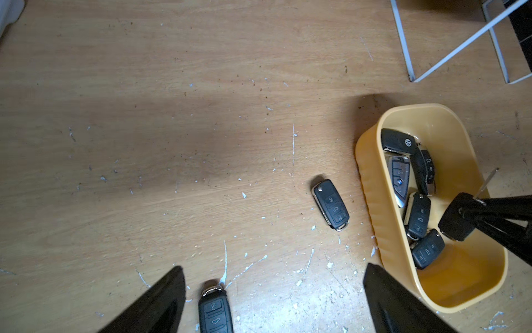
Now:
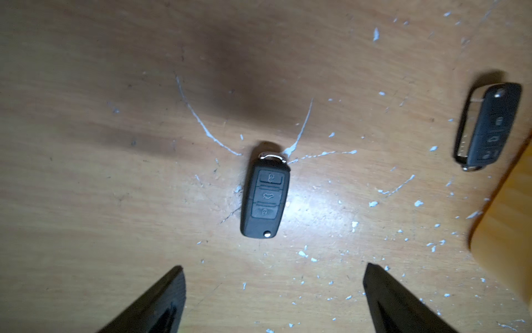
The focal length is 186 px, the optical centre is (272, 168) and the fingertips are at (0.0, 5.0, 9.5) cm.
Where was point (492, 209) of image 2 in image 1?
[379, 242]
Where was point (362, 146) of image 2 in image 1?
[268, 250]
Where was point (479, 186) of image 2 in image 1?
[361, 232]
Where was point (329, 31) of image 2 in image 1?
[219, 206]
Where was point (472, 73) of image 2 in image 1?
[306, 183]
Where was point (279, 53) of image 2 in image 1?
[196, 229]
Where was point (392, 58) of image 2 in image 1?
[258, 199]
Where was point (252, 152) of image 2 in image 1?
[199, 294]
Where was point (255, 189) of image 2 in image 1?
[205, 321]
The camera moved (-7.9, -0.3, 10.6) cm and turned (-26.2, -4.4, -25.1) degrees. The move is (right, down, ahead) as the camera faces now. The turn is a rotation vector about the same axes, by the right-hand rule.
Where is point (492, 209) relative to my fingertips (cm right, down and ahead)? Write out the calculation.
Match in image 1: (379, 242)
Lens distortion: small
With the camera's turn undone = (379, 242) rotated by (26.2, 4.4, 25.1) degrees = (363, 195)
Parallax in x = 363 - 492 = -129 px
Pixels from centre = 363 - 272 = 91 px
Depth = (focal length * move right - pixels from centre * move ahead) / parallax = (186 * (-7.9) - 91 * 10.6) / (-129) = (-1469.4 - 964.6) / (-129) = -2434 / (-129) = 18.9 cm
Right of the camera: about 22.4 cm
Down from the camera: about 3.9 cm
Offset = (right, down, depth) - fingertips = (22.4, 3.9, 18.9) - (0.0, 5.0, 9.5) = (22.4, -1.1, 9.4) cm
Would closing now pinch that exact spot? no
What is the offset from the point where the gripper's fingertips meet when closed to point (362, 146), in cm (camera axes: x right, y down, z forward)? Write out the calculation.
Match in image 1: (268, 250)
Lens distortion: small
With the camera's turn undone = (268, 250) rotated by (26.2, 4.4, 25.1) degrees = (268, 157)
Parallax in x = 268 - 362 = -94 px
Pixels from centre = 268 - 272 = -4 px
Depth = (focal length * move right - pixels from centre * move ahead) / parallax = (186 * (-7.9) - (-4) * 10.6) / (-94) = (-1469.4 - (-42.4)) / (-94) = -1427 / (-94) = 15.2 cm
Right of the camera = (x - centre x) * depth / focal length = (362 - 272) * 15.2 / 186 = 7.4 cm
Down from the camera = (y - centre y) * depth / focal length = (146 - 168) * 15.2 / 186 = -1.8 cm
Offset = (right, down, depth) - fingertips = (7.4, -1.8, 15.2) - (0.0, 5.0, 9.5) = (7.4, -6.8, 5.7) cm
Would closing now pinch that exact spot? no
